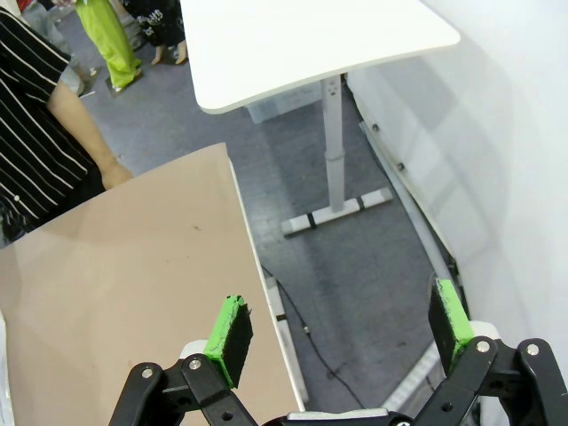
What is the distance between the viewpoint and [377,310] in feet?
3.705

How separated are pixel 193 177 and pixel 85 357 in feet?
1.111

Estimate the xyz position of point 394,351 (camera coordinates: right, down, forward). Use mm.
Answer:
(410, 457, 1045)

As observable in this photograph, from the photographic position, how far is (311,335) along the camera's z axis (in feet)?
3.728

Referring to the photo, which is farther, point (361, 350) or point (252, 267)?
point (361, 350)

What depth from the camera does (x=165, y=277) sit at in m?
0.439

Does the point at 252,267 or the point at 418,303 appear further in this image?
the point at 418,303

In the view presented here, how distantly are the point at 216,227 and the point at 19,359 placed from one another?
1.486ft

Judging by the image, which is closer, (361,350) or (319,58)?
(319,58)

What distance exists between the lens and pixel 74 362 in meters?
0.396

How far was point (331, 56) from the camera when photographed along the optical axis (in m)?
0.599

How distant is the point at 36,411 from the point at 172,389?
0.539m

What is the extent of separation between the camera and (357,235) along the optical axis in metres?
1.299

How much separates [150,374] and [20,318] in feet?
1.948

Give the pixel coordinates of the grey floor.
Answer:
(355,177)

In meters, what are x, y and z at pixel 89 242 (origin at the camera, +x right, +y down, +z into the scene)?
(-0.330, 0.034, 0.495)

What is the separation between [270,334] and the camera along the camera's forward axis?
0.376m

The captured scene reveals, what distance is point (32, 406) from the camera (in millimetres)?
366
